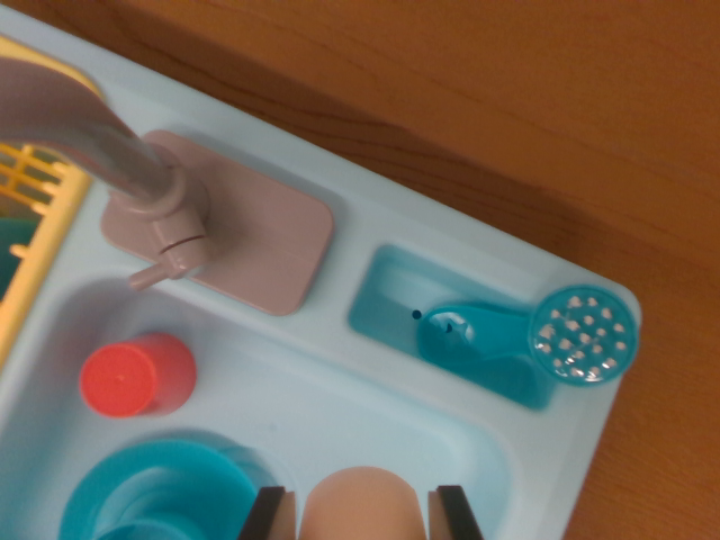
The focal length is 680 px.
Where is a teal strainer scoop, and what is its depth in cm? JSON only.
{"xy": [540, 338], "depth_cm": 27.8}
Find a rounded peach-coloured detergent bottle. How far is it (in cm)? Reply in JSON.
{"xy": [362, 506], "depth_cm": 14.7}
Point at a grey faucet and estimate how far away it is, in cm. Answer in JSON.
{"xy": [146, 190], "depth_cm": 21.5}
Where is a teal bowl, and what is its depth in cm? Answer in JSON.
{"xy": [158, 495], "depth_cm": 32.2}
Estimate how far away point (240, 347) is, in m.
0.342
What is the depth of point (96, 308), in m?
0.307
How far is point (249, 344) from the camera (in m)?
0.342
